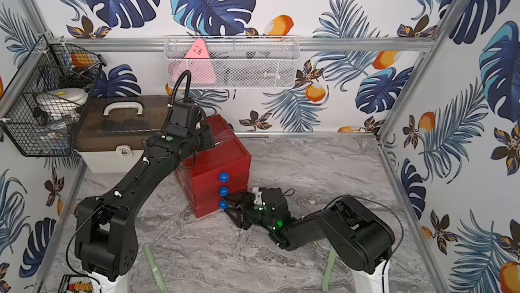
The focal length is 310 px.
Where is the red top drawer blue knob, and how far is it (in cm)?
(226, 174), 87.1 cm
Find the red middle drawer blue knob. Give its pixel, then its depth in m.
(228, 187), 0.927 m
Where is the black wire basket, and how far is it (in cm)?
(42, 114), 84.8 cm
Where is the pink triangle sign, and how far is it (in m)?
(199, 51), 0.901 m
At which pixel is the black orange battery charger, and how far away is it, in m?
(70, 289), 0.842 m
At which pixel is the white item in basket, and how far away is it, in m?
(65, 104), 0.817 m
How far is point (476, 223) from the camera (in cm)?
80.8
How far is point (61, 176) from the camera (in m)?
1.07
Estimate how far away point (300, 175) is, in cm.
112.0
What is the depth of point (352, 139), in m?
1.24
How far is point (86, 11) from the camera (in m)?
0.89
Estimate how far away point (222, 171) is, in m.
0.85
